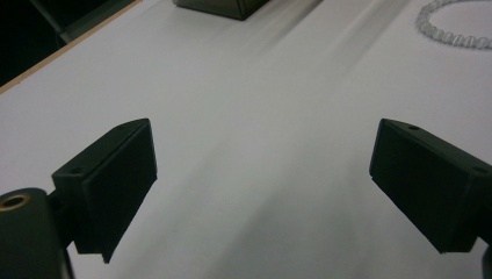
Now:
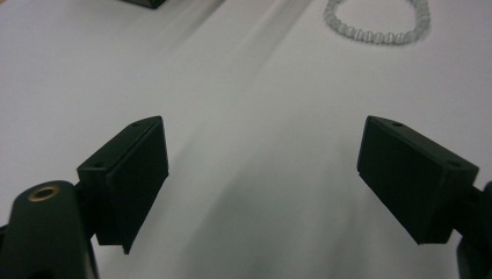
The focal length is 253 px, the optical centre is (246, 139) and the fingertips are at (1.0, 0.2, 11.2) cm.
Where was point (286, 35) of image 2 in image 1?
[375, 42]
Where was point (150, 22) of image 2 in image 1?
[235, 34]
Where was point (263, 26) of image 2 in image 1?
[351, 34]
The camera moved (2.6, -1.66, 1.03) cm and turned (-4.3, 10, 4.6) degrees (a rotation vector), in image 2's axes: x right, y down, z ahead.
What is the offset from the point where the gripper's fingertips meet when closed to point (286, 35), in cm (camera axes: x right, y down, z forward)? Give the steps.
In image 1: (375, 42)
Lens distortion: small
Corrected for the turn = (375, 42) rotated by (4.3, -10, -4.6) degrees = (318, 19)
Disparity in x = 318 − 286 = 32 px
Pixels from centre = 318 − 246 = 72 px
Depth = (focal length × move right − pixels from centre × move ahead) ÷ disparity = (253 × 2.6 − 72 × 1.03) ÷ 32 = (657.8 − 74.16) ÷ 32 = 583.64 ÷ 32 = 18.2 cm
Right of the camera = (x − centre x) × depth ÷ focal length = (286 − 246) × 18.2 ÷ 253 = 2.9 cm
Down from the camera = (y − centre y) × depth ÷ focal length = (35 − 139) × 18.2 ÷ 253 = -7.5 cm
From the fingertips = (right, down, depth) − fingertips = (2.9, -7.5, 18.2) − (1.0, 0.2, 11.2) = (1.9, -7.7, 7.0) cm
Between the fingers? no
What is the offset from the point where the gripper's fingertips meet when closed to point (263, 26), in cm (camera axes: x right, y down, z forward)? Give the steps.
In image 1: (351, 34)
Lens distortion: small
Corrected for the turn = (351, 34) rotated by (4.3, -10, -4.6) degrees = (296, 11)
Disparity in x = 296 − 263 = 33 px
Pixels from centre = 296 − 246 = 50 px
Depth = (focal length × move right − pixels from centre × move ahead) ÷ disparity = (253 × 2.6 − 50 × 1.03) ÷ 33 = (657.8 − 51.5) ÷ 33 = 606.3 ÷ 33 = 18.4 cm
Right of the camera = (x − centre x) × depth ÷ focal length = (263 − 246) × 18.4 ÷ 253 = 1.2 cm
Down from the camera = (y − centre y) × depth ÷ focal length = (26 − 139) × 18.4 ÷ 253 = -8.2 cm
From the fingertips = (right, down, depth) − fingertips = (1.2, -8.2, 18.4) − (1.0, 0.2, 11.2) = (0.2, -8.4, 7.2) cm
Between the fingers? no
